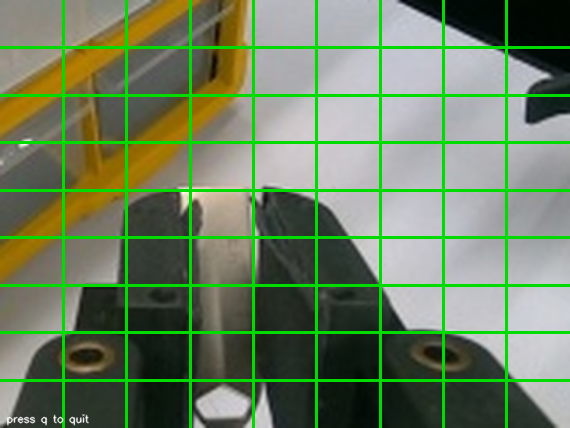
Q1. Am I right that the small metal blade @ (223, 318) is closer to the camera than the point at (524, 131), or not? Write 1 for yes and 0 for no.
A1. 1

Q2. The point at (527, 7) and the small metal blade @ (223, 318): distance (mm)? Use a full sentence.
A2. Measured in 3D, the distance from the point at (527, 7) to the small metal blade @ (223, 318) is 1493 mm.

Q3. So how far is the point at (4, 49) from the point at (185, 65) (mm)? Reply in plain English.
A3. Straight-line distance, the point at (4, 49) to the point at (185, 65): 264 mm.

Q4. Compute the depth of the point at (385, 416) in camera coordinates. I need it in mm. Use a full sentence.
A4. The range from the camera to the point at (385, 416) is 74 mm.

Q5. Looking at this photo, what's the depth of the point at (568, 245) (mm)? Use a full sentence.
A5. Along the camera's viewing axis, the point at (568, 245) is 473 mm out.

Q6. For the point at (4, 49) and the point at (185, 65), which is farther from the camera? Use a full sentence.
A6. Out of the point at (4, 49) and the point at (185, 65), the one further from the camera is the point at (185, 65).

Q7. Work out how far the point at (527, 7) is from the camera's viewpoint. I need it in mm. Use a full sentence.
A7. In this image, the depth of the point at (527, 7) is roughly 1447 mm.

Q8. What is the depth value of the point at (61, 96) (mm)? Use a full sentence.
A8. The z-distance from the camera to the point at (61, 96) is 336 mm.

